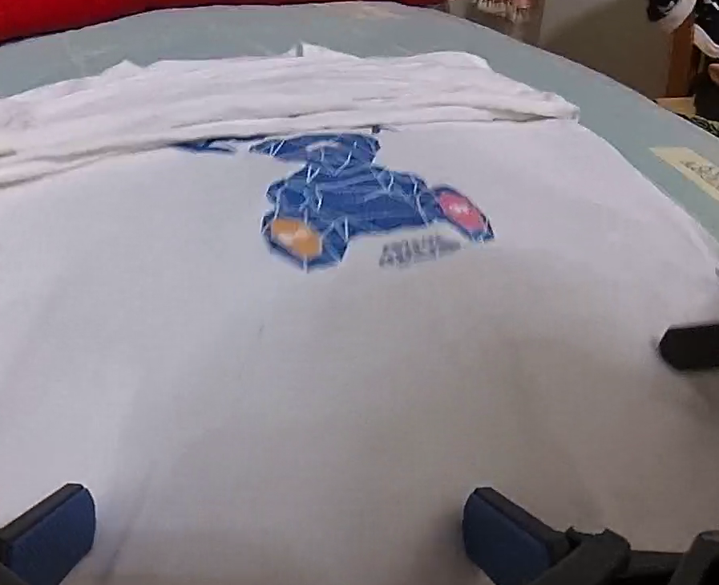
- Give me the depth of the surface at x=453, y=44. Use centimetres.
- About 65.1 cm.
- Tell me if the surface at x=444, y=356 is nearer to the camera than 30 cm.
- yes
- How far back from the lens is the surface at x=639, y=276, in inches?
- 10.0 in.
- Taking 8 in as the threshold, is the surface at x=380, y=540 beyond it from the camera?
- no
